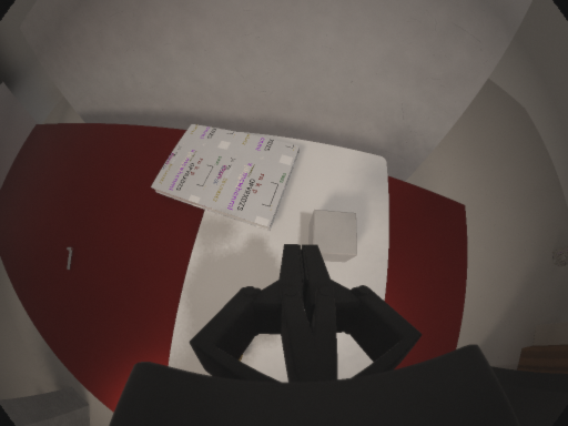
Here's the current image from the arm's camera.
Operator: the hex key at (70, 256) or the spot at (494, 168) nearer to camera
Reply in plain English.
Robot: The hex key at (70, 256), by the look of it.
Operator: From the camera, how far is the spot at (251, 64)? Answer in cm. No need to be exact. Reply in plain English.
Robot: I'd say 40 centimeters.
Operator: Is distance camera to the book at (229, 173) smaller than 10 centimeters?
Robot: no
Operator: Is the block at (334, 234) less than 10 centimeters away from where the picture was taken?
Robot: no
Operator: How far does the spot at (495, 321) lie from the point of view of this shot? Answer in cm. No need to be exact. Reply in plain English.
Robot: Maybe 80 centimeters.
Operator: Let me know the depth of the spot at (184, 94). Answer in cm. No need to be exact. Reply in plain English.
Robot: Estimated at 52 centimeters.
Operator: What distance is the spot at (353, 14) from the camera at? Answer in cm. No need to be exact. Reply in plain English.
Robot: It's 24 centimeters away.
